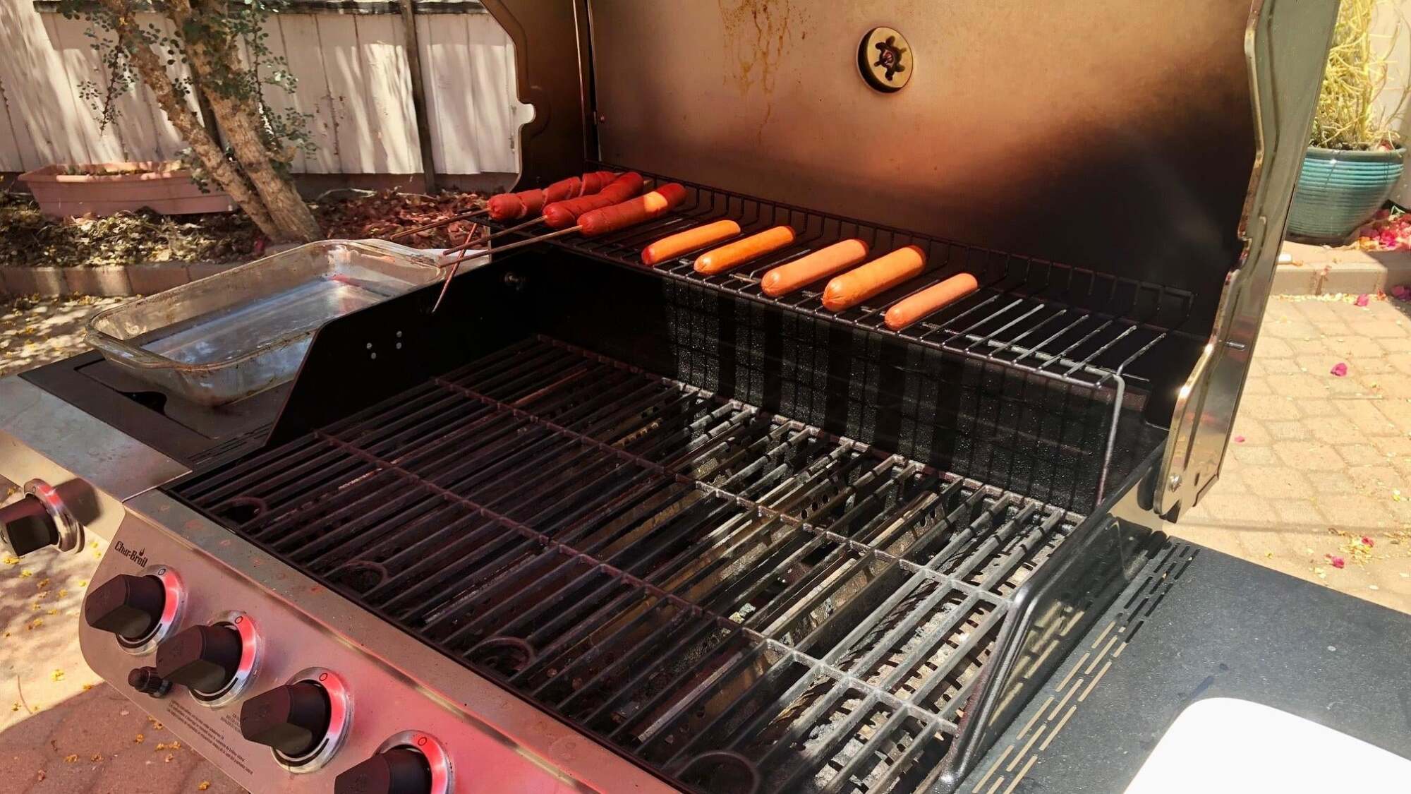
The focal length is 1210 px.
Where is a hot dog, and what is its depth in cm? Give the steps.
Location: (544, 195)
Endpoints: (489, 212), (611, 176)
Apparent size = sqrt((611 - 489)^2 + (212 - 176)^2) = 127 px
Real size ≈ 11.0 cm
Depth = focal length * real size / apparent size = 1210 * 11.0 / 127 = 104.8 cm
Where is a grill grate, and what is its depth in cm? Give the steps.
Location: (971, 327)
Endpoints: (491, 225), (1196, 344)
Apparent size = sqrt((1196 - 491)^2 + (344 - 225)^2) = 715 px
Real size ≈ 52.3 cm
Depth = focal length * real size / apparent size = 1210 * 52.3 / 715 = 88.5 cm
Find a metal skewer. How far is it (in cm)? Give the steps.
Location: (516, 245)
Endpoints: (450, 263), (581, 226)
Apparent size = sqrt((581 - 450)^2 + (263 - 226)^2) = 136 px
Real size ≈ 10.6 cm
Depth = focal length * real size / apparent size = 1210 * 10.6 / 136 = 94.3 cm
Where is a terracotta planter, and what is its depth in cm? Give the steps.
Location: (121, 191)
Endpoints: (20, 177), (228, 197)
Apparent size = sqrt((228 - 20)^2 + (197 - 177)^2) = 209 px
Real size ≈ 45.5 cm
Depth = focal length * real size / apparent size = 1210 * 45.5 / 209 = 263.4 cm
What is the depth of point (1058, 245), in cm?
91.0
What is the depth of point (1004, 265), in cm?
93.8
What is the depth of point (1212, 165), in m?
0.813
